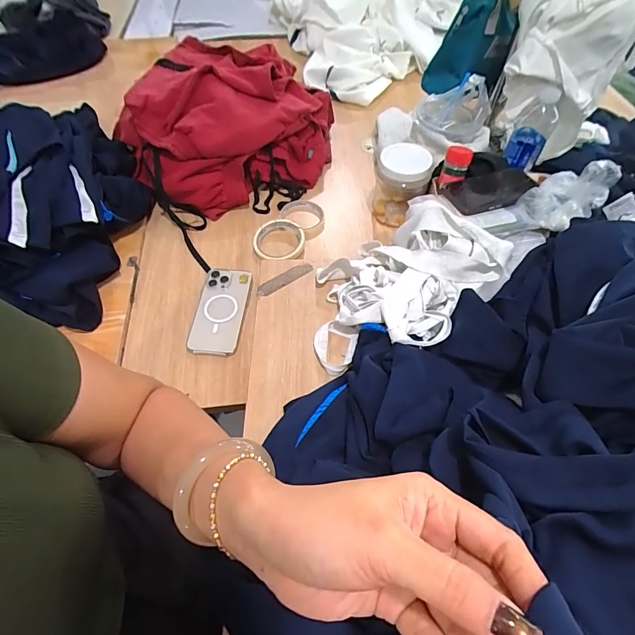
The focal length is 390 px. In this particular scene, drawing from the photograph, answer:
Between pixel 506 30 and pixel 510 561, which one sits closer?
pixel 510 561

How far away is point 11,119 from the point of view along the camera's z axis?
2.608 feet

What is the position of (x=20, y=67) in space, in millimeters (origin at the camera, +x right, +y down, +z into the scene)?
(-770, -646, 1000)

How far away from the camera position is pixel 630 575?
23.8cm

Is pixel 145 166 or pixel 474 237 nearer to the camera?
pixel 474 237

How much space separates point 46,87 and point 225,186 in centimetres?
66.7

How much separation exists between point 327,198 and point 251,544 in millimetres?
716

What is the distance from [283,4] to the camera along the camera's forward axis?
1180 mm

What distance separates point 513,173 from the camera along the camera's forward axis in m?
0.763

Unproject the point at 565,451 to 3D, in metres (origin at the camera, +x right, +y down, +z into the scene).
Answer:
(0.200, 0.108, 0.311)

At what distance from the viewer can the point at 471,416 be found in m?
0.348

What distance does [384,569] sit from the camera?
15.7cm

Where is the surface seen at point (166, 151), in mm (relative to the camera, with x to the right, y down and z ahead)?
(-281, -308, 715)

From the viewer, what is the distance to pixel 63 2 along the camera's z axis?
3.527ft

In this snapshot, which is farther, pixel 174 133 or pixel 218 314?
pixel 174 133

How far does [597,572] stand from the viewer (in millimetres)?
248

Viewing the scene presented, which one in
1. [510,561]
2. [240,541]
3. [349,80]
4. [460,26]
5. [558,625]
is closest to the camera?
[558,625]

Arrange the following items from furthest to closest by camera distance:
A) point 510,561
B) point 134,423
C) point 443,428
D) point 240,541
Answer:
point 443,428 > point 134,423 > point 240,541 > point 510,561

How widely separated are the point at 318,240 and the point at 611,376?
0.512 meters

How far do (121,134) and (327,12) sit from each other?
666 millimetres

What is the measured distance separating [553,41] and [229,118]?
1.771 feet

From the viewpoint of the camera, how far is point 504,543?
0.561 ft

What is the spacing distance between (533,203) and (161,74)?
739 mm
